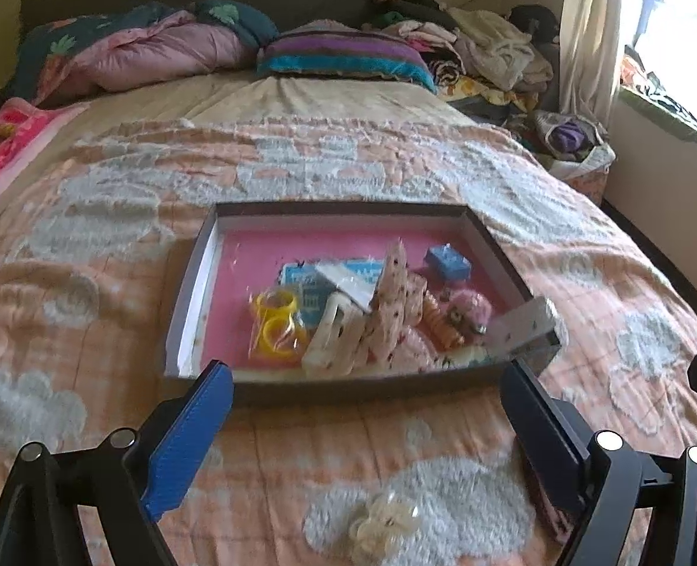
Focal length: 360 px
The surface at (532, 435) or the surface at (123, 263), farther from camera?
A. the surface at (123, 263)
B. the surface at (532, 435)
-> A
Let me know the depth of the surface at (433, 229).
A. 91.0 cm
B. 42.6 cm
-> B
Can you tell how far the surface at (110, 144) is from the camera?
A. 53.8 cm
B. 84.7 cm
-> A
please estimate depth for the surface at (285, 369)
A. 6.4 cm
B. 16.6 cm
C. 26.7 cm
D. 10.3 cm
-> C
